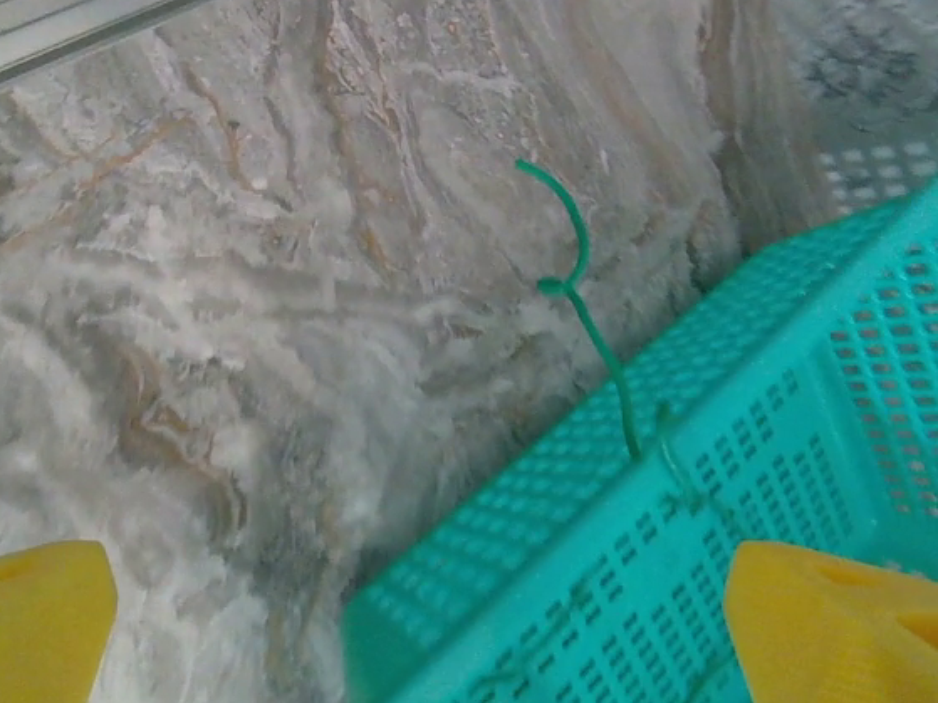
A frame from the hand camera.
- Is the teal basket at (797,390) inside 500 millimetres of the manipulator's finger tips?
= Yes.
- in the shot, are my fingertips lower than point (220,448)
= Yes.
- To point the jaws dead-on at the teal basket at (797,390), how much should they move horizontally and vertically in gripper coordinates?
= Right by 204 millimetres / down by 108 millimetres.
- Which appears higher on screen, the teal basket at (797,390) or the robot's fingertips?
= The teal basket at (797,390).
